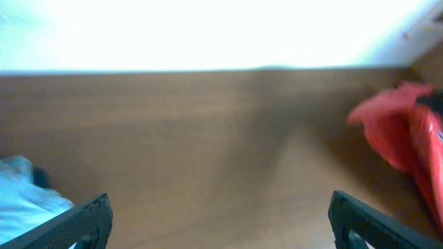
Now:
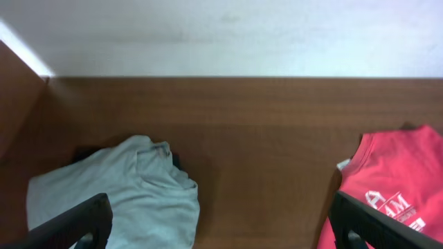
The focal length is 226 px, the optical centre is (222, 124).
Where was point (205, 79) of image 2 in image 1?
[76, 74]
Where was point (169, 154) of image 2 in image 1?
[22, 172]
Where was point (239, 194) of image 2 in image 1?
[130, 201]
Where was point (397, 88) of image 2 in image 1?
[270, 76]
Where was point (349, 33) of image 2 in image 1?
[225, 25]
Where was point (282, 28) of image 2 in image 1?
[159, 16]
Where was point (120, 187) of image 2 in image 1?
out of view
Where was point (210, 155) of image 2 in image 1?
[90, 162]
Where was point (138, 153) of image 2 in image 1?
out of view
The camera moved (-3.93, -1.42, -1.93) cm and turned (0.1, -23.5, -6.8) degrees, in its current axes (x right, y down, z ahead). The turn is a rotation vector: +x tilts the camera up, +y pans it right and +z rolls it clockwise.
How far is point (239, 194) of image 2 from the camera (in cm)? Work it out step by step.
In image 1: (130, 201)
Lens distortion: small
Without the rotation = (130, 201) rotated by (-0.1, 23.5, 6.8) degrees = (219, 190)
Disparity in x = 219 - 239 = -20 px
Pixels from centre = 219 - 222 = -3 px
Depth = (focal length * move right - pixels from centre * move ahead) / disparity = (226 * (-3.93) - (-3) * (-1.93)) / (-20) = (-888.18 - 5.79) / (-20) = -893.97 / (-20) = 44.7 cm
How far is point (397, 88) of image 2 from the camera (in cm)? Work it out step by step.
In image 1: (270, 76)
Lens distortion: small
Without the rotation = (270, 76) rotated by (-0.1, 23.5, 6.8) degrees = (390, 80)
Disparity in y = 80 - 88 = -8 px, too small to triangulate
Depth ~ 56.1 cm
